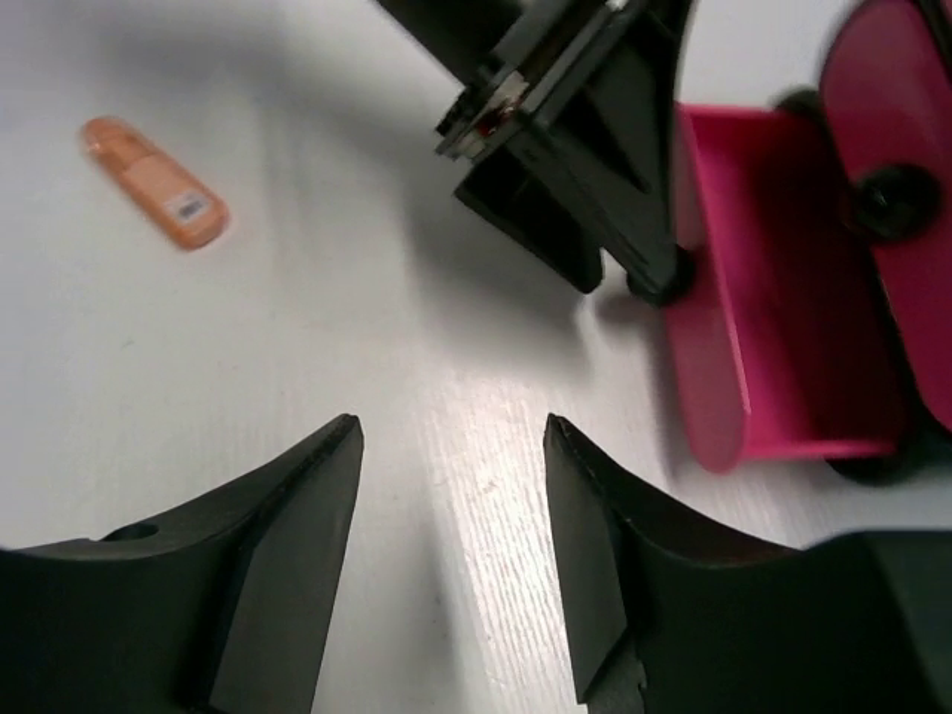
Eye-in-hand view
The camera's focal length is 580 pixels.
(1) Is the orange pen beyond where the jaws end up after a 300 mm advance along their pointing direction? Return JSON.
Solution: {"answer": false}
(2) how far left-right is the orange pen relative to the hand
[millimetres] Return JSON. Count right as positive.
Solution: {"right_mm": -130}
